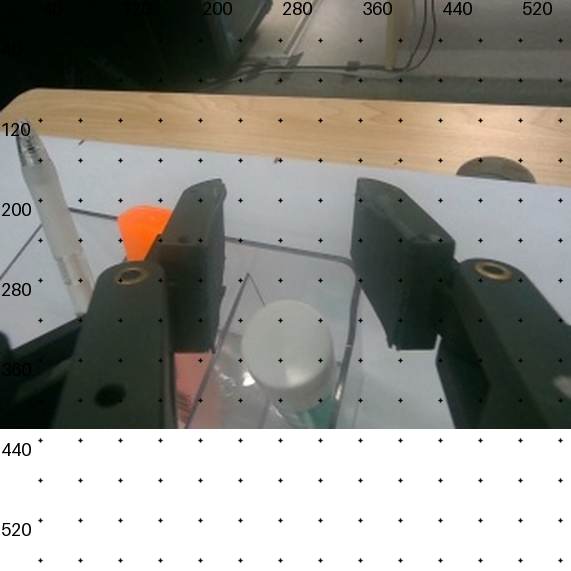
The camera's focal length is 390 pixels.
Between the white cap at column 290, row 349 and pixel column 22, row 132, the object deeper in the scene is pixel column 22, row 132.
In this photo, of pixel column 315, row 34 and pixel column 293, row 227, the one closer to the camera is pixel column 293, row 227.
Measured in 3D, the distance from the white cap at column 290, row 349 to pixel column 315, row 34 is 1854 millimetres.
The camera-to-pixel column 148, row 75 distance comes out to 1339 millimetres.
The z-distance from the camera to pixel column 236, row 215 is 272 millimetres.
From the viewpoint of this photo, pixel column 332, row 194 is 269 millimetres away.
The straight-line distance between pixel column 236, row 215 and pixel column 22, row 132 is 155 millimetres.
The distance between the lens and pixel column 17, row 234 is 297 millimetres.
